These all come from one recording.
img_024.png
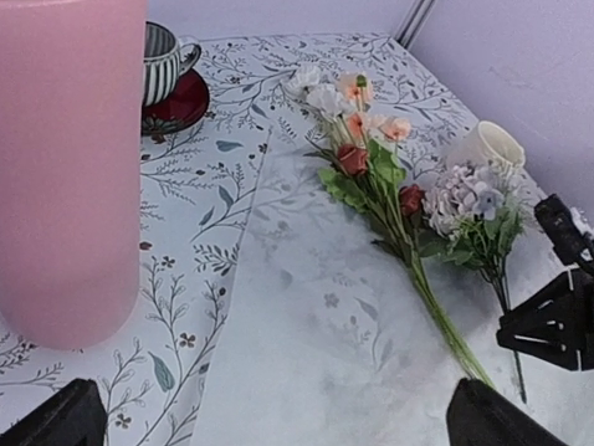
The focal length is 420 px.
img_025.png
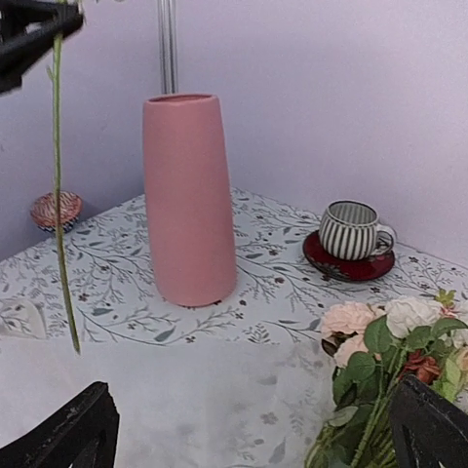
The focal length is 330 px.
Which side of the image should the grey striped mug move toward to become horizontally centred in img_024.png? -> Right
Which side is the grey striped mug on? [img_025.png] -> Right
